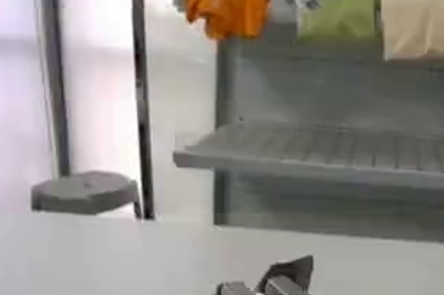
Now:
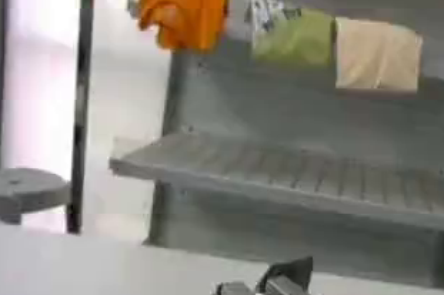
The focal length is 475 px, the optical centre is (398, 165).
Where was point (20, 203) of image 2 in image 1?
[95, 203]
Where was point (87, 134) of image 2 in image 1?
[150, 131]
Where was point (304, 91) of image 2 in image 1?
[349, 69]
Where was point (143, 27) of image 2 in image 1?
[191, 20]
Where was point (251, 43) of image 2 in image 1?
[296, 23]
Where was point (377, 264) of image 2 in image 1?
[436, 235]
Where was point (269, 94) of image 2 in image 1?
[314, 76]
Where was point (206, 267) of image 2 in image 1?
[288, 243]
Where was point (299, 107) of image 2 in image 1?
[345, 85]
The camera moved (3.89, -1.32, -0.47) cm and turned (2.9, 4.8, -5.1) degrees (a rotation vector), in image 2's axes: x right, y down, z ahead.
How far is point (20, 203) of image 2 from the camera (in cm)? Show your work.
Same point in image 1: (95, 203)
Lens distortion: too large to triangulate
Depth by eye ≈ 137.5 cm
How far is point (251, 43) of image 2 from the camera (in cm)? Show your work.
Same point in image 1: (296, 23)
Lens distortion: small
With the camera's turn undone = (296, 23) rotated by (-2.9, -4.8, 5.1) degrees = (268, 36)
Shift in x = 268 - 251 = 17 px
Pixels from centre = 268 - 398 = -130 px
Depth = (focal length × move right - pixels from centre × move ahead) / shift = (475 × 3.89 - (-130) × (-0.47)) / 17 = (1847.75 - 61.1) / 17 = 1786.65 / 17 = 105.1 cm
